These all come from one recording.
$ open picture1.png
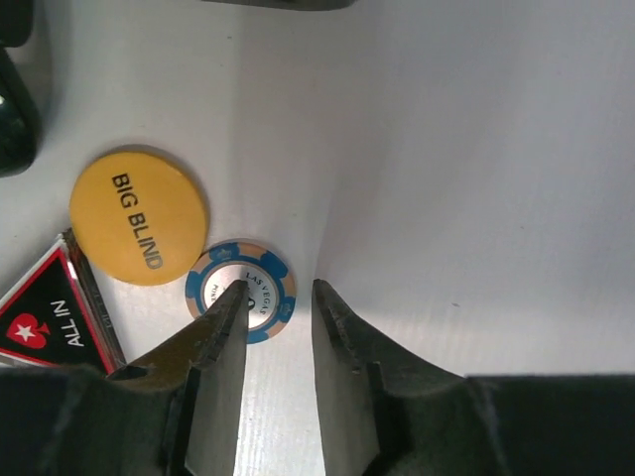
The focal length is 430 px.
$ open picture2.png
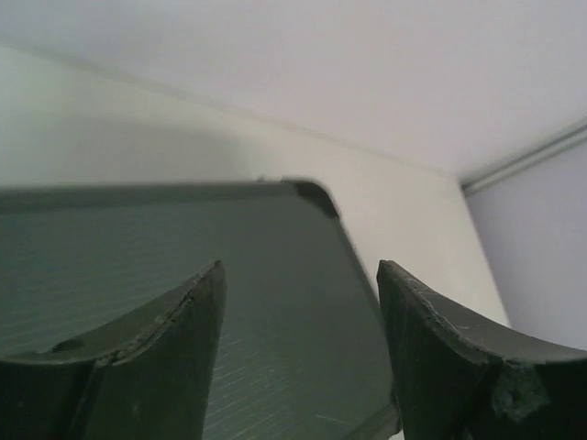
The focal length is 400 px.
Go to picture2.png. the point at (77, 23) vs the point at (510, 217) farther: The point at (510, 217).
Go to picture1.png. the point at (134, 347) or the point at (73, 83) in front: The point at (73, 83).
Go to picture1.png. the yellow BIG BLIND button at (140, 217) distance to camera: 140 mm.
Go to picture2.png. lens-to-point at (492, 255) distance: 783 mm.
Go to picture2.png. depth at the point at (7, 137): 295 mm.
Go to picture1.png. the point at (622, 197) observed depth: 144 mm.
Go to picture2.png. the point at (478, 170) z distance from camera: 782 mm.
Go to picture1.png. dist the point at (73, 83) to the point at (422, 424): 140 mm.
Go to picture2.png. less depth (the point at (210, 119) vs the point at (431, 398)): The point at (431, 398).
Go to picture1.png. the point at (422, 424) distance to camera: 43 mm.
